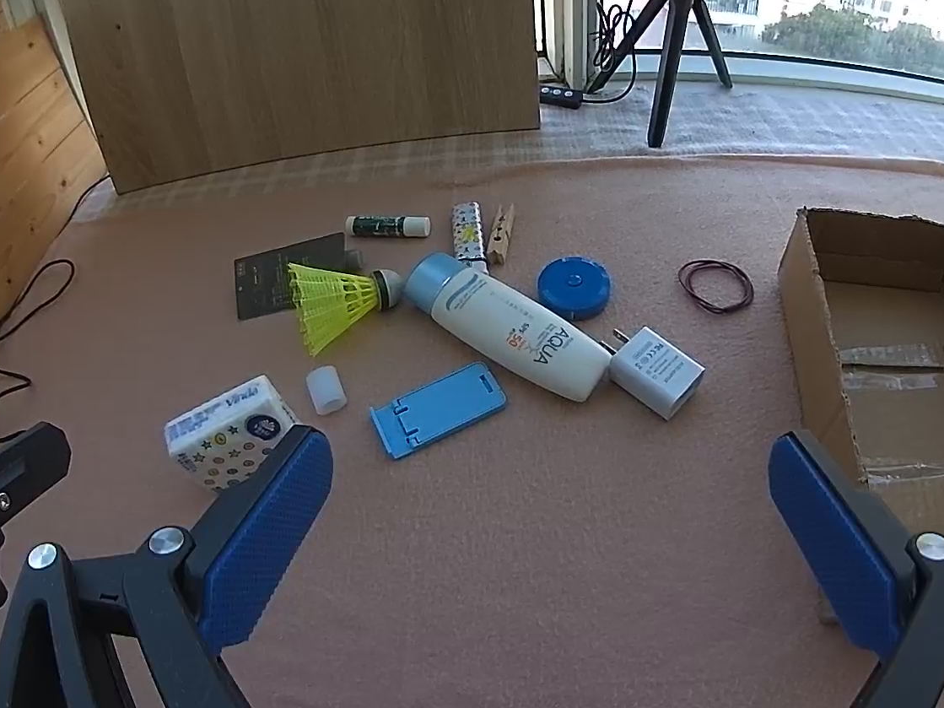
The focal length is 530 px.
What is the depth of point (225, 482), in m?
0.253
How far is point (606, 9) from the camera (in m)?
0.515
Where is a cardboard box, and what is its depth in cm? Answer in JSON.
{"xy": [927, 394], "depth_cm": 28.4}
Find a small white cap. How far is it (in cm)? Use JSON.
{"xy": [323, 382], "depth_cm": 30.4}
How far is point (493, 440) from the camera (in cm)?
28.9
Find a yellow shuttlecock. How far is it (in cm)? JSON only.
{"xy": [332, 302], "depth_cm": 31.6}
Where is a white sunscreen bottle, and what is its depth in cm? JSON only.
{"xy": [487, 314], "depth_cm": 31.9}
